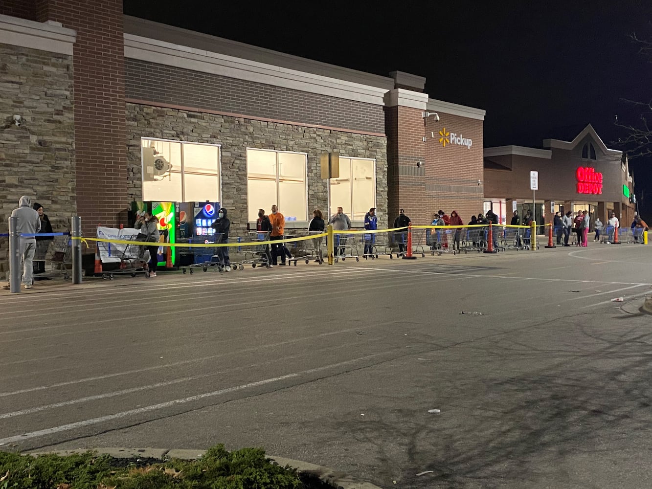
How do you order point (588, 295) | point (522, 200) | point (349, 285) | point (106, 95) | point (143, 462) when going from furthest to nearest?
point (522, 200) > point (106, 95) > point (349, 285) > point (588, 295) > point (143, 462)

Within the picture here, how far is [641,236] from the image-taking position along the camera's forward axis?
119ft

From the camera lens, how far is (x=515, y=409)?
5.07 m

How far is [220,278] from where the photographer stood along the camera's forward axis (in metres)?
16.6

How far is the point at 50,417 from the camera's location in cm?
496

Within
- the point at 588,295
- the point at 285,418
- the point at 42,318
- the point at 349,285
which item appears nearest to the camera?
the point at 285,418

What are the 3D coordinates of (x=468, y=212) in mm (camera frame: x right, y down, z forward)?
(7877, -1746, 35375)

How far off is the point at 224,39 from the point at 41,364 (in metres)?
19.1

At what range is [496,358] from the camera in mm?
6859

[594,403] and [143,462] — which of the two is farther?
[594,403]

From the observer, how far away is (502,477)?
12.3 ft

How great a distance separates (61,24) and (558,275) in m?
15.3

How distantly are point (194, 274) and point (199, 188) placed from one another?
545cm

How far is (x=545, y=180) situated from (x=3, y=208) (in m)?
42.6

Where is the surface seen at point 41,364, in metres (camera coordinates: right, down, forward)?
(-3.06, 1.29, 6.88)

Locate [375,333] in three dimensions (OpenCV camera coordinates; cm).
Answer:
(66, 117, 842)

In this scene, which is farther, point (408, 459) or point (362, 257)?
point (362, 257)

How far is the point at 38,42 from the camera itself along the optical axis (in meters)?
17.5

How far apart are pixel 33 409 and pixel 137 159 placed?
16.5 meters

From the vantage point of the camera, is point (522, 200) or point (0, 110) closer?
point (0, 110)

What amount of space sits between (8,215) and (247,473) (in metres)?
16.0

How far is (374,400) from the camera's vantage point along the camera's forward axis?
5.33 meters

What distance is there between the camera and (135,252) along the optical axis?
674 inches
